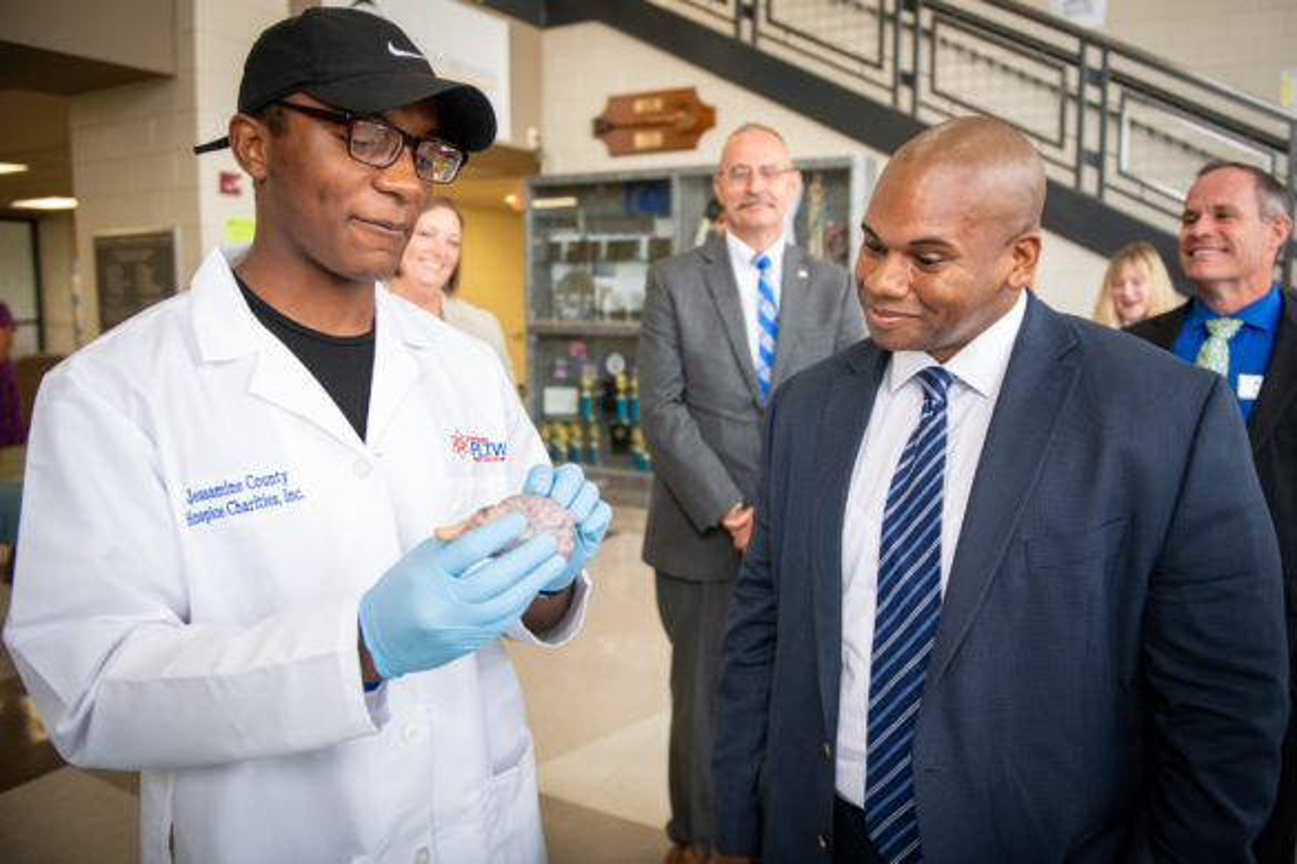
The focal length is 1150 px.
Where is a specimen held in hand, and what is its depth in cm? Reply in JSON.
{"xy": [534, 516], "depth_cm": 108.1}
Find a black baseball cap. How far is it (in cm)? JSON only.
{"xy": [356, 74], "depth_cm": 108.3}
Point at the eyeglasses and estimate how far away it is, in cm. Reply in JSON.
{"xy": [389, 145], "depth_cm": 113.1}
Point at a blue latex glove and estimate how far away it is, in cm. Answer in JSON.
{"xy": [454, 596], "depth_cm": 97.2}
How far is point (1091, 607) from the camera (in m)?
1.080
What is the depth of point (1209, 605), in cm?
106.9
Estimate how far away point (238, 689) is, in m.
0.946
